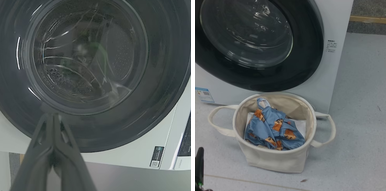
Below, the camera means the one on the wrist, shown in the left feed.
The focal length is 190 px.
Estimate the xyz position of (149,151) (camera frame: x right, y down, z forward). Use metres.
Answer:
(0.147, 0.156, 0.557)

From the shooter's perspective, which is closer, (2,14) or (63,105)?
(2,14)

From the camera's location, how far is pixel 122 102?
1.685 feet

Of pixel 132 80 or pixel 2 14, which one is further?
pixel 132 80

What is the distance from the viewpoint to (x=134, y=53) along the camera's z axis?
0.498 m

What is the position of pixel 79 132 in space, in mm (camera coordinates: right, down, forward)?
(-42, 100, 509)

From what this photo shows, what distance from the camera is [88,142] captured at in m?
0.507

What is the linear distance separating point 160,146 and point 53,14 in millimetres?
448

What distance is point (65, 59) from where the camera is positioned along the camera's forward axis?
20.30 inches

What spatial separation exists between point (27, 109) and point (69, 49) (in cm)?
19.6

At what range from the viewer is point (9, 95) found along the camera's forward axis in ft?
1.534

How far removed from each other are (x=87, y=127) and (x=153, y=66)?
22.1 centimetres

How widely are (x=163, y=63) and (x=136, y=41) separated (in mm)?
83

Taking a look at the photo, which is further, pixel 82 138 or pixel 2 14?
pixel 82 138

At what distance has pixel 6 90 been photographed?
1.519 feet

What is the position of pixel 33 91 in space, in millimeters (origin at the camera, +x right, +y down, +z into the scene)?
(-167, -11, 506)

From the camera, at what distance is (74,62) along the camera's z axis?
518 millimetres

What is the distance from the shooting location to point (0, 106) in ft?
1.526

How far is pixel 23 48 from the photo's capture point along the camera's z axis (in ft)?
1.571

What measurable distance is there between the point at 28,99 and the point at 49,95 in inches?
2.36

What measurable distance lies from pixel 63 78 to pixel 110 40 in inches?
6.15
